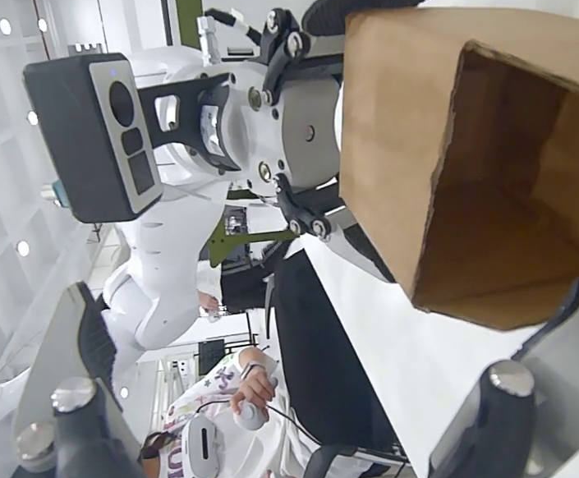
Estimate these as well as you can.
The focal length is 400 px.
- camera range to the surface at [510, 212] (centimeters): 16
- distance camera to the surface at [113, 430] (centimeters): 7
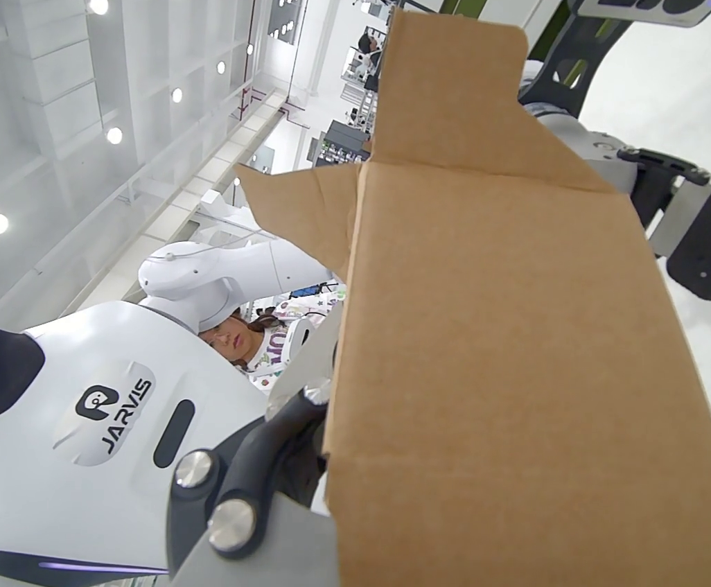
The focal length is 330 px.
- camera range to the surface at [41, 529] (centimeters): 26
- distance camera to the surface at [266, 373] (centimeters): 98
